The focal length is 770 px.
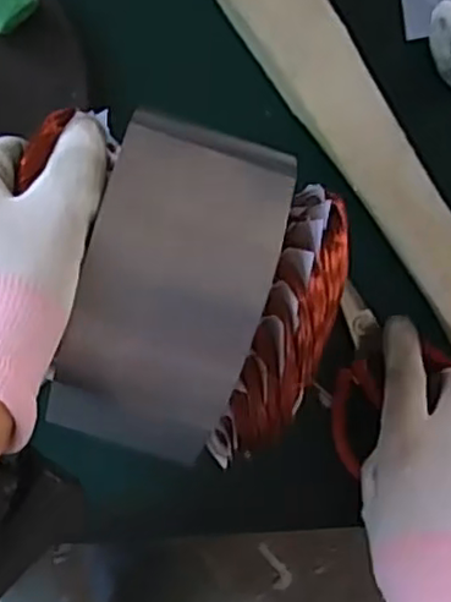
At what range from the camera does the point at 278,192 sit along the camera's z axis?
0.324 metres

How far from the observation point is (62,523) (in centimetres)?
30.7

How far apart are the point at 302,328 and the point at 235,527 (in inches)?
12.24

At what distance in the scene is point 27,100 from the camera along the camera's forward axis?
41.8 centimetres

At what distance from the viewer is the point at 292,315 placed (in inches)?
12.65

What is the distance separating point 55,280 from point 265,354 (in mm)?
95

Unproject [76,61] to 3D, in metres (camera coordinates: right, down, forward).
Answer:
(-0.080, -0.124, 0.427)

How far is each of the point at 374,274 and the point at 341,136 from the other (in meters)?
0.078

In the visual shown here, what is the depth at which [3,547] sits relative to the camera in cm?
29.0

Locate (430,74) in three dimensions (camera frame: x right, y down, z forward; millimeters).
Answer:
(111, -121, 461)

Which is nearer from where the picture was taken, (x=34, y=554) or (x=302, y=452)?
(x=34, y=554)

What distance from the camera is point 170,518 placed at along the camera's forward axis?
58.0 centimetres

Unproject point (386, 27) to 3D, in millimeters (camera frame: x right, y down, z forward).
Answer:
(86, -146, 463)

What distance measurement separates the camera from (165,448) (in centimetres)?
34.5

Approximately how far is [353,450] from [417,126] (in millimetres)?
188

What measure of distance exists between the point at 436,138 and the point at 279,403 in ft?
0.709

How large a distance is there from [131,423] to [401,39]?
0.877 feet

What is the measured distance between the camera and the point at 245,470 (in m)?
0.585

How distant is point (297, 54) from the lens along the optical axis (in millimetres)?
426
